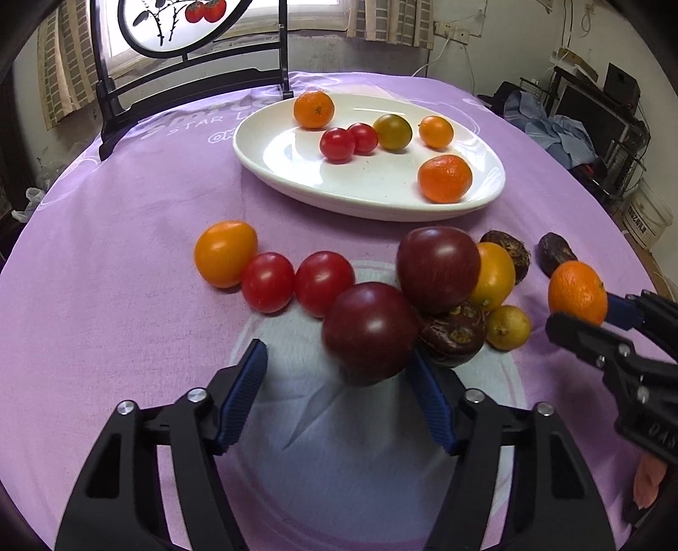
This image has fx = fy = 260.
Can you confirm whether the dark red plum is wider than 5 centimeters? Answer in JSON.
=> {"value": false}
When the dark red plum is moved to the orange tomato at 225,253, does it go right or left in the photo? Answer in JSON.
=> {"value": "left"}
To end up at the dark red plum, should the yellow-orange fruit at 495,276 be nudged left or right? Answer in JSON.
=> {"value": "left"}
